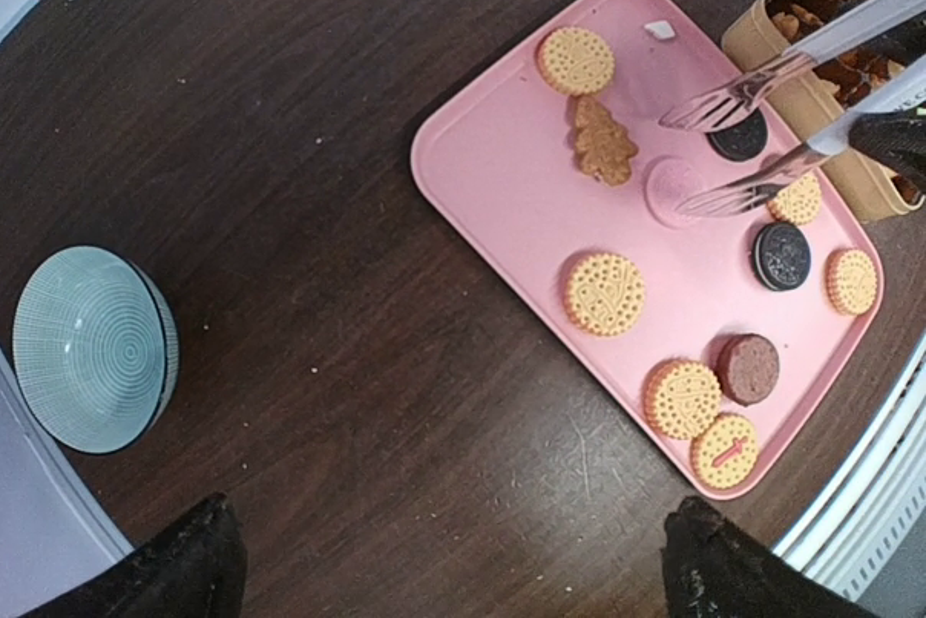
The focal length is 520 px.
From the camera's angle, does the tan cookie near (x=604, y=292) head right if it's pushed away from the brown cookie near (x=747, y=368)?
no

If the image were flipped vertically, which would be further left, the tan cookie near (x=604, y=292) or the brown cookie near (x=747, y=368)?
the tan cookie

